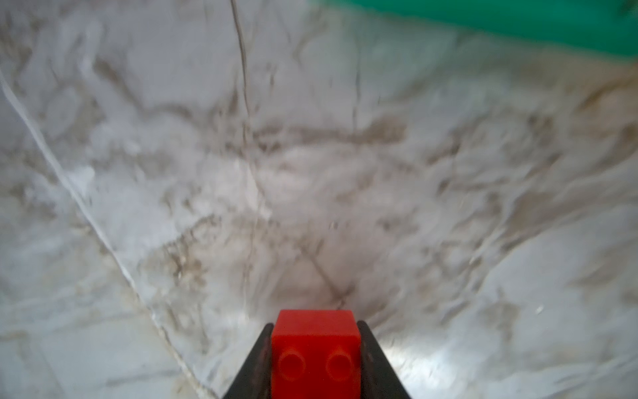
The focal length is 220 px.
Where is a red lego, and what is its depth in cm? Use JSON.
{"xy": [315, 337], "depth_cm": 7.2}
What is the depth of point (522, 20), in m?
0.100
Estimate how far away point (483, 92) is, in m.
0.105
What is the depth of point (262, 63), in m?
0.118
